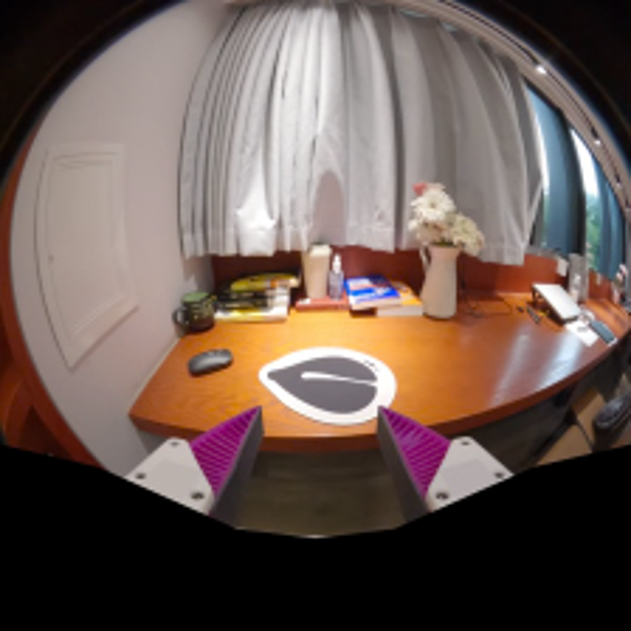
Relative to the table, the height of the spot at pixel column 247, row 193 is three hundred fifty-six millimetres.
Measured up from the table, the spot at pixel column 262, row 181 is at three hundred eighty-seven millimetres.
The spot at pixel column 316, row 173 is four hundred one millimetres above the table.
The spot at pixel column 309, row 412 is zero millimetres above the table.
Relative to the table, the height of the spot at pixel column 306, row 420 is zero millimetres.
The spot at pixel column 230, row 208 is three hundred twenty-two millimetres above the table.
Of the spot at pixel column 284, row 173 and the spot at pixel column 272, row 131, the spot at pixel column 284, row 173 is lower.
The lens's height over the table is three hundred twenty-two millimetres.
